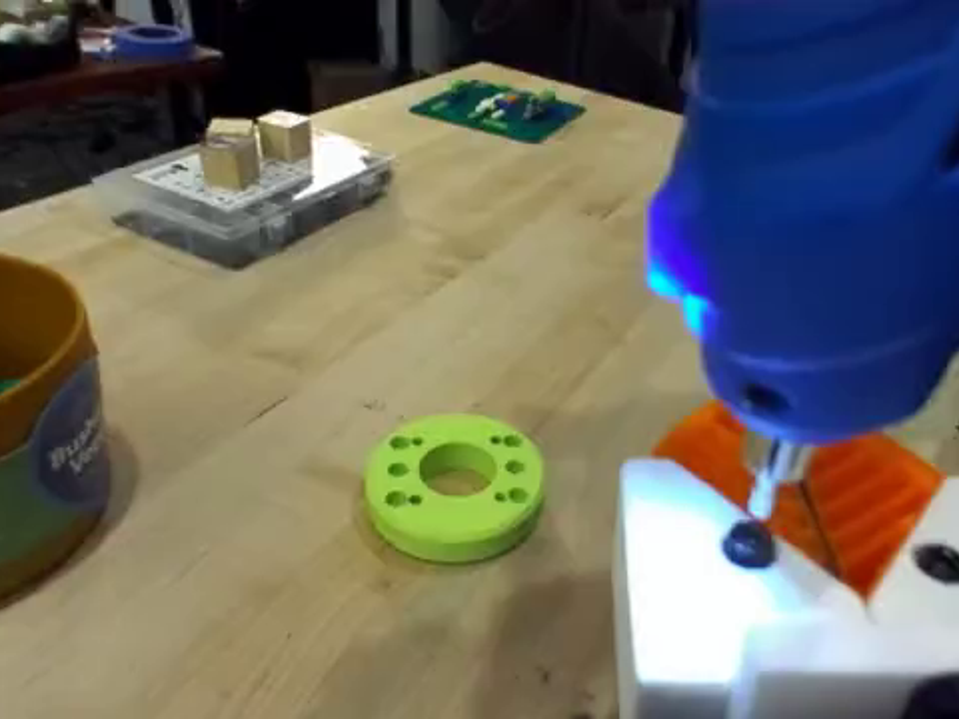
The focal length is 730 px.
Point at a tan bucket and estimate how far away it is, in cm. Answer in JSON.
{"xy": [14, 432], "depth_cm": 25.8}
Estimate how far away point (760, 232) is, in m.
0.098
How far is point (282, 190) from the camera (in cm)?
54.6
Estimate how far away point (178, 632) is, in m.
0.293
